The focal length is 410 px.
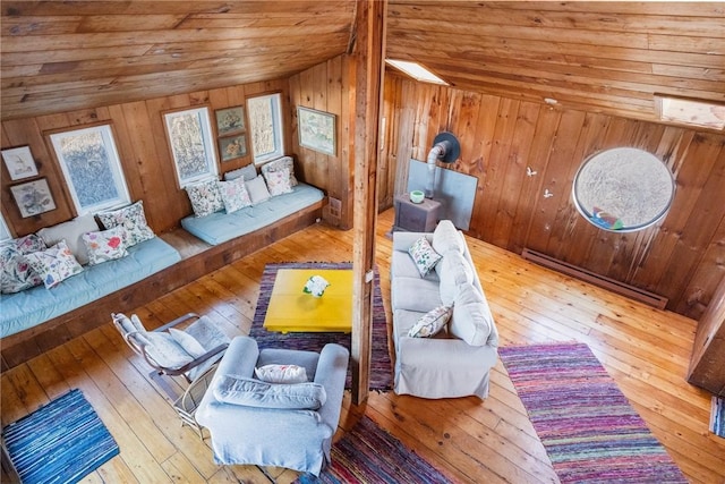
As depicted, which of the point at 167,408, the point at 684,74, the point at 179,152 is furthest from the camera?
the point at 179,152

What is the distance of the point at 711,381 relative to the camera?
11.2 feet

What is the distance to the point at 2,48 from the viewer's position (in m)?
2.11

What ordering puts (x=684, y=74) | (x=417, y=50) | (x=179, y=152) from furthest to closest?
(x=179, y=152), (x=417, y=50), (x=684, y=74)

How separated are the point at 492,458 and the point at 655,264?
113 inches

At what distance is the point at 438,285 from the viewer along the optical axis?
399cm

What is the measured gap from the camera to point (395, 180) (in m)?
6.15

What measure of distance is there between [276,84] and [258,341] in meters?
3.24

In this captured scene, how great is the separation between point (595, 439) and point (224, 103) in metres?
4.81

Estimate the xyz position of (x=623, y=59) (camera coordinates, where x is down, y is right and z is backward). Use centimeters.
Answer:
(-114, 163, -259)

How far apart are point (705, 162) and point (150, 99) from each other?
208 inches

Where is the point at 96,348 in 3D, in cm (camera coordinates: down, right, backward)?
(94, -235, -367)

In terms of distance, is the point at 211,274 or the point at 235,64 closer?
the point at 235,64

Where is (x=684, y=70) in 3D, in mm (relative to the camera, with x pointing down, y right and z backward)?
(-1012, 1907, -2449)

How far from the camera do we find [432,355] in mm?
3033

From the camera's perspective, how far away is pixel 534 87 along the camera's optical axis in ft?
12.4

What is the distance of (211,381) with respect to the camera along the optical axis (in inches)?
111

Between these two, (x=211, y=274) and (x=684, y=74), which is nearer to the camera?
(x=684, y=74)

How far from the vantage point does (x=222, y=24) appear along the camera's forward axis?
2.82 meters

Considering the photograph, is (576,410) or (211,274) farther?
(211,274)

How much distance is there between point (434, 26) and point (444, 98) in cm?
216

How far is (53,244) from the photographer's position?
3.73m

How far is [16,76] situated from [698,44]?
3.85m
